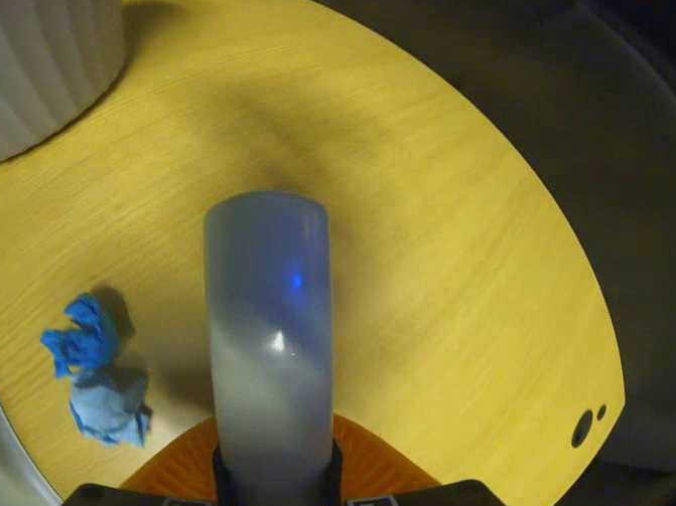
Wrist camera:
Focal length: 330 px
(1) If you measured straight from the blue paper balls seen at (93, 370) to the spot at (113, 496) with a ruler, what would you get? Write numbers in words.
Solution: Four inches.
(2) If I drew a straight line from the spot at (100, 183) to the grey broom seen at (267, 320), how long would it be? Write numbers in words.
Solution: Six inches.
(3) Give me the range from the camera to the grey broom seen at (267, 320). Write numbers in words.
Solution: Three inches.
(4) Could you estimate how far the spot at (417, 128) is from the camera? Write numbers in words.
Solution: Nine inches.
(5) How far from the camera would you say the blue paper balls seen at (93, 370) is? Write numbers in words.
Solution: Four inches.
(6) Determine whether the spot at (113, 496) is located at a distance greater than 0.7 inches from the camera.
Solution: Yes.
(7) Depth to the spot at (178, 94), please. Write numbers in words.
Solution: Seven inches.
